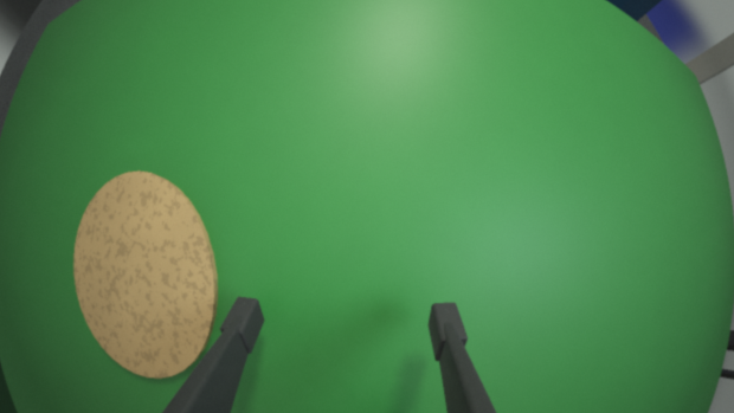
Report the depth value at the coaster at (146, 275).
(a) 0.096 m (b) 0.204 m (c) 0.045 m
a
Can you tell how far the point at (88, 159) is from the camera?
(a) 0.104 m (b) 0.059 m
a
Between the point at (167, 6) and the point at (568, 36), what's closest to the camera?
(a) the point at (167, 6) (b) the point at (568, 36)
a
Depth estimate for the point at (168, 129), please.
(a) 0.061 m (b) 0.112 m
b
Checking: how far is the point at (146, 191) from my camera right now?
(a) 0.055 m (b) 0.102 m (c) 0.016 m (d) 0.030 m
b
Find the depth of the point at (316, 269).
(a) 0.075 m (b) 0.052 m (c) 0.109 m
c
